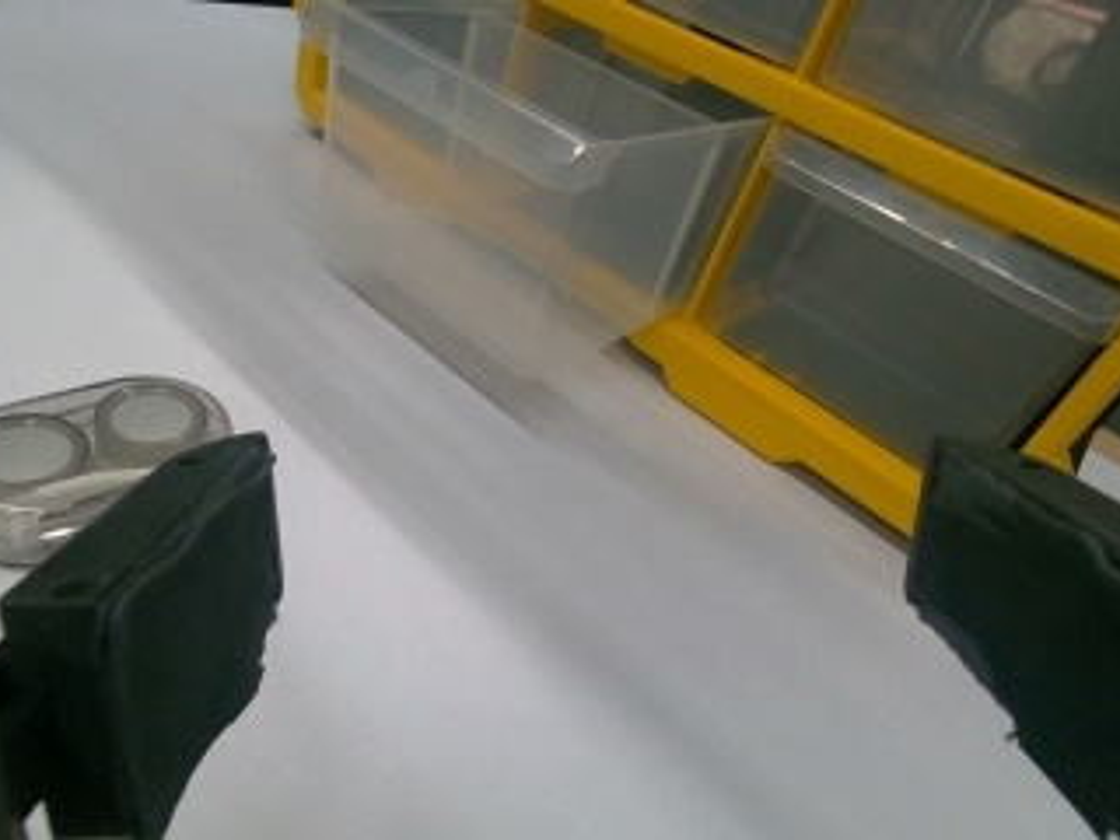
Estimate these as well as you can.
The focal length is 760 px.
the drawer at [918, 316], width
Approx. 7.7 cm.
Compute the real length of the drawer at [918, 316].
Approx. 10.9 cm.
